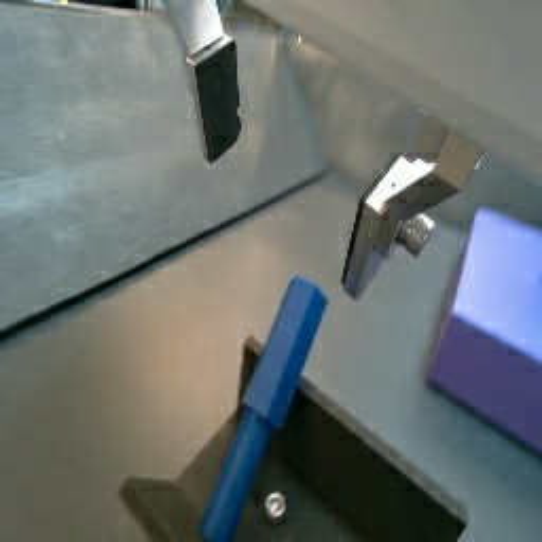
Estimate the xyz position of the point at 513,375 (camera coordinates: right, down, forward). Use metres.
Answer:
(0.169, 0.054, 0.223)

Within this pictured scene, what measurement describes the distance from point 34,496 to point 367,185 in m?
0.511

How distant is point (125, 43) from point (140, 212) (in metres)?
0.153

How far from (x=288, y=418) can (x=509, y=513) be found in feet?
0.468

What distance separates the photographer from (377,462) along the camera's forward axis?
0.152m

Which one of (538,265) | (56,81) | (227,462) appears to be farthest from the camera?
(538,265)

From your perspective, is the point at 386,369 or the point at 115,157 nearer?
the point at 386,369

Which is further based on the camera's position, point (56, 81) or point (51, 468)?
point (56, 81)

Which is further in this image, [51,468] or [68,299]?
[68,299]

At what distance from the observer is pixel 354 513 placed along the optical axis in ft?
0.551

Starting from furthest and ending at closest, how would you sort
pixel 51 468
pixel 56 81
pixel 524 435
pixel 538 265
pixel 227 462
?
pixel 538 265 → pixel 56 81 → pixel 524 435 → pixel 51 468 → pixel 227 462

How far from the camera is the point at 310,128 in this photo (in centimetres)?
57.6

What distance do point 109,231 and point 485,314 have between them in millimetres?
305

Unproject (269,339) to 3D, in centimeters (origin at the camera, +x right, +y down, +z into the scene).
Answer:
(0.2, 2.6, 16.3)

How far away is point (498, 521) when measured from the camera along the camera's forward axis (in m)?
0.191

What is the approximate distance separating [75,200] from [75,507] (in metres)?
0.185

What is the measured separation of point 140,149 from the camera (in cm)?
33.1

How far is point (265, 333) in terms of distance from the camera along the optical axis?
27.3 centimetres

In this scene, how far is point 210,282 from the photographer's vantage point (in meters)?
0.309

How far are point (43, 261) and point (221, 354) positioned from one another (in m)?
0.144

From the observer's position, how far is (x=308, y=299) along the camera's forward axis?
165mm

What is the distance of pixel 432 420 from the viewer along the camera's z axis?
9.34 inches

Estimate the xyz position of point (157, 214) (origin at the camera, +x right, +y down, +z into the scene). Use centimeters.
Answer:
(-10.5, -4.1, 32.4)
